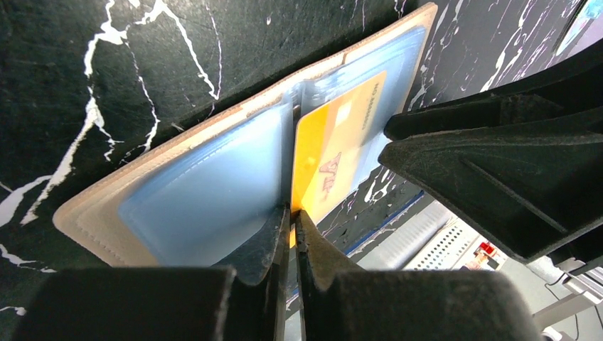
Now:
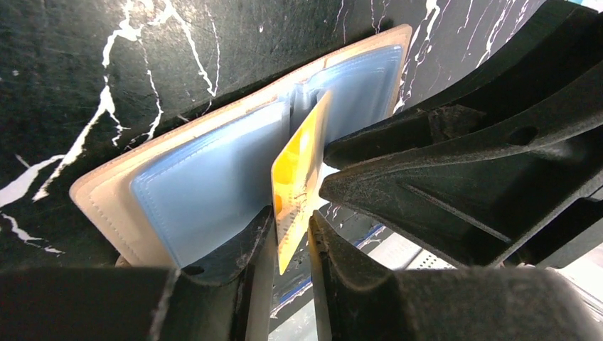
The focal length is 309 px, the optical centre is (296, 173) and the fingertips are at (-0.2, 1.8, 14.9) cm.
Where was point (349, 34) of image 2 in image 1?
[369, 20]
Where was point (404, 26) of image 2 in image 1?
[430, 6]
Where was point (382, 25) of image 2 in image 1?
[406, 8]
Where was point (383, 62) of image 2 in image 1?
[406, 50]
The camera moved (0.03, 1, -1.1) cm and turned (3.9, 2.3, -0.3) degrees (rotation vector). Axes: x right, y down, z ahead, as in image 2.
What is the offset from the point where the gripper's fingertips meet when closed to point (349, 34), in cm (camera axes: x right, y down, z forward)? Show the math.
Match in image 1: (369, 20)
Lens distortion: small
With the camera's turn undone = (369, 20) rotated by (-3.9, -2.3, 0.3) degrees = (355, 47)
Shift in y = 47 - 34 = 13 px
Pixels from centre = 47 - 173 = -126 px
Depth = (focal length · move down - pixels from centre · move ahead) / shift = (309 · 1 - (-126) · (-1.1)) / 13 = (309 - 138.6) / 13 = 170.4 / 13 = 13.1 cm
Right of the camera = (x - centre x) · depth / focal length = (349 - 296) · 13.1 / 309 = 2.2 cm
Down from the camera = (y - centre y) · depth / focal length = (34 - 173) · 13.1 / 309 = -5.9 cm
From the fingertips = (right, down, depth) - fingertips = (2.2, -5.9, 13.1) - (-0.2, 1.8, 14.9) = (2.4, -7.7, -1.8) cm
Would closing now pinch that exact spot? no
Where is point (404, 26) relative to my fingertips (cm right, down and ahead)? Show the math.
Match in image 1: (430, 6)
Lens distortion: small
With the camera's turn undone = (430, 6) rotated by (-3.9, -2.3, 0.3) degrees = (412, 35)
Shift in y = 35 - 26 = 9 px, too small to triangulate
Depth ≈ 15.1 cm
Right of the camera ≈ 5.4 cm
Down from the camera ≈ -7.3 cm
From the fingertips = (right, down, depth) - fingertips = (5.4, -7.3, 15.1) - (-0.2, 1.8, 14.9) = (5.6, -9.1, 0.2) cm
Would closing now pinch that exact spot? no
